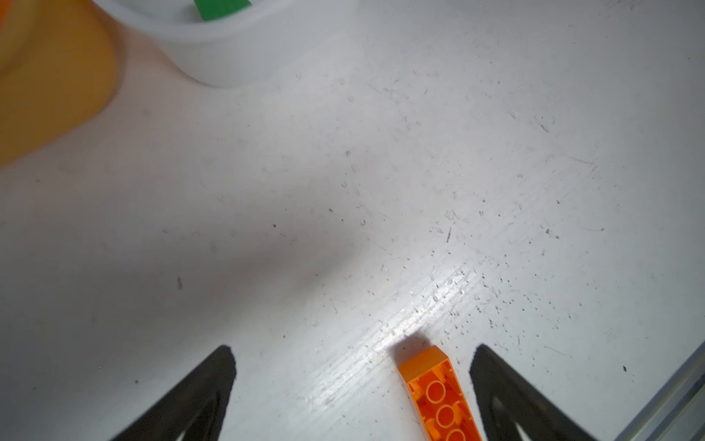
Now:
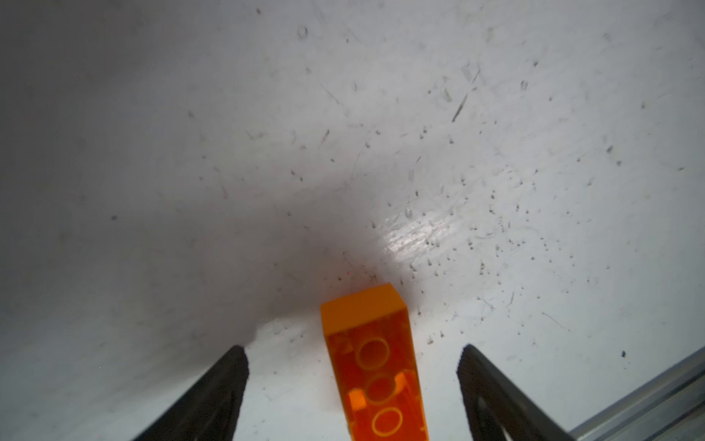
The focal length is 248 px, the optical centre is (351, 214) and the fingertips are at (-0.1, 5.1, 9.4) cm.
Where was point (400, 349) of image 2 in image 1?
[451, 387]
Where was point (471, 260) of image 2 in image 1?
[482, 319]
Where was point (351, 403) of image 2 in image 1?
[430, 429]
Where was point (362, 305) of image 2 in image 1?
[422, 362]
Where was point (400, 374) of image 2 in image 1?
[455, 404]
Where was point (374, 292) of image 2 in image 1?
[426, 352]
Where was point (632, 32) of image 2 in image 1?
[533, 169]
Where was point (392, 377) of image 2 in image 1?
[451, 406]
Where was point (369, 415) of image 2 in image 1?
[443, 436]
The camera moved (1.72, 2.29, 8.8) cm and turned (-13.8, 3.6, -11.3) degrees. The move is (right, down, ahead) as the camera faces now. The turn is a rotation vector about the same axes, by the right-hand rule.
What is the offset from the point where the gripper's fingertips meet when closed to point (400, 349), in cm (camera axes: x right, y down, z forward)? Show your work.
Same point in image 1: (451, 387)
Lens distortion: small, but non-square pixels can throw off triangulation
Estimated depth ≈ 9.5 cm
Right of the camera ≈ 1.9 cm
Down from the camera ≈ 4.8 cm
From the fingertips = (right, down, depth) − fingertips = (1.9, 4.8, 9.5) − (-0.1, 5.1, 9.4) = (2.0, -0.3, 0.1) cm
If I closed now, would that point be between the fingertips? yes
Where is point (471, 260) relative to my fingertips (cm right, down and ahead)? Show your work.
Same point in image 1: (482, 319)
Lens distortion: small, but non-square pixels can throw off triangulation
Estimated depth ≈ 11.9 cm
Right of the camera ≈ 5.8 cm
Down from the camera ≈ 2.0 cm
From the fingertips = (right, down, depth) − fingertips = (5.8, 2.0, 11.9) − (-0.1, 5.1, 9.4) = (5.9, -3.1, 2.5) cm
If I closed now, would that point be between the fingertips? no
